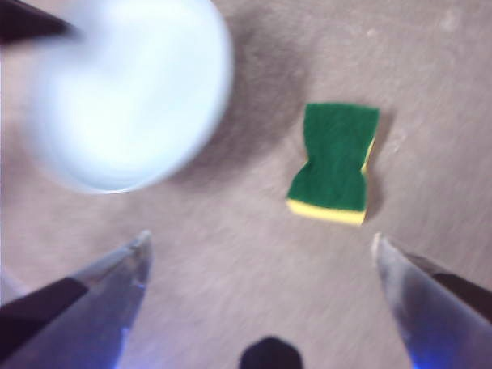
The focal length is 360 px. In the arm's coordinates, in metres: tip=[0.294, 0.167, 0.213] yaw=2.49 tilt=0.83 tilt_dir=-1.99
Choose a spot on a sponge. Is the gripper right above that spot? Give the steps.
Sponge: at (328, 190)
Spot straight below the gripper: (320, 299)
Gap right in the image ≈ 0.016 m
Gap up in the image ≈ 0.084 m
Image right, in the arm's axes = (cos(yaw), sin(yaw)) = (cos(2.49), sin(2.49)) = (-0.795, 0.606)
Image up, in the arm's axes = (-sin(yaw), cos(yaw)) = (-0.606, -0.795)
Move = gap right · image right + gap up · image up = 0.016 · (-0.795, 0.606) + 0.084 · (-0.606, -0.795) = (-0.064, -0.057) m
New position = tip + move = (0.294, 0.167) + (-0.064, -0.057) = (0.230, 0.110) m
Distance to move = √((-0.064)² + (-0.057)²) = 0.086 m
Lined up (within 0.02 m)? 0.086 ≥ 0.02, so no
